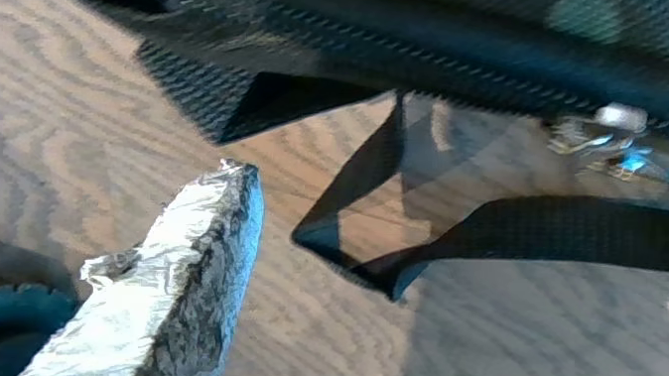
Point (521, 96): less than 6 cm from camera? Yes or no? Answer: no
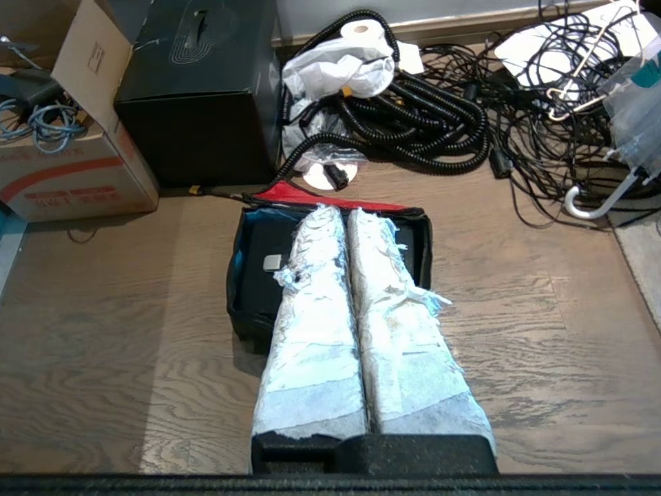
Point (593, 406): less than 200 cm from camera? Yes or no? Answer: yes
